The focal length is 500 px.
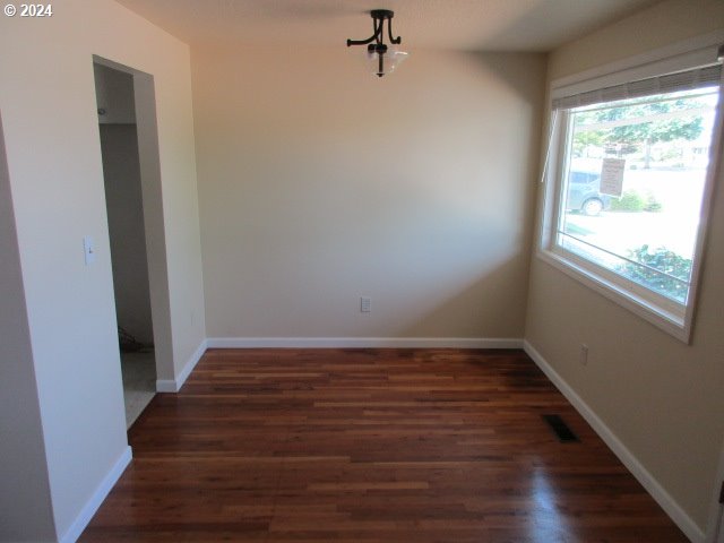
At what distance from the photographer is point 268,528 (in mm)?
2219

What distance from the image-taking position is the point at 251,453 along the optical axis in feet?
9.09

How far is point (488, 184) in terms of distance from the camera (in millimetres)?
3967

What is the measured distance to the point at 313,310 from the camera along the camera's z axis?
13.8ft

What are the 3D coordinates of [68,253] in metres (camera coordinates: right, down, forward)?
(-1.21, -0.07, 2.08)

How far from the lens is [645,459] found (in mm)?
2520

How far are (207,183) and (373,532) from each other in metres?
2.79

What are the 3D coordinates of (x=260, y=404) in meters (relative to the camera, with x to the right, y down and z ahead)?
(-0.67, 0.87, 3.31)

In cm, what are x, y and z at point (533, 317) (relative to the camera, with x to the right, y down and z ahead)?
(139, 37, 409)

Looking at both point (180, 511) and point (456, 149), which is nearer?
point (180, 511)

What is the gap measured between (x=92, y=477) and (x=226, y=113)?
8.57 ft

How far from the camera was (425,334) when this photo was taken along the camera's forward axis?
427 centimetres

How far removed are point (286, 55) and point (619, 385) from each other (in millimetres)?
3116

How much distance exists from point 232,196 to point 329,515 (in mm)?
2511

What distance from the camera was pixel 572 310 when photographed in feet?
11.1

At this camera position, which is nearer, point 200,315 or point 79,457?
point 79,457

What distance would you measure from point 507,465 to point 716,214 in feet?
5.14

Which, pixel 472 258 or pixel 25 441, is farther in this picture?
pixel 472 258

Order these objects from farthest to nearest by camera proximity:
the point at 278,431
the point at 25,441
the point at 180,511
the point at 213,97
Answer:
the point at 213,97, the point at 278,431, the point at 180,511, the point at 25,441

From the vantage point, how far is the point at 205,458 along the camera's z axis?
271cm

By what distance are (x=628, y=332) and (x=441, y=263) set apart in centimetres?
166

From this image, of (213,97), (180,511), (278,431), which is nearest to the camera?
(180,511)

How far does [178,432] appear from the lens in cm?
297
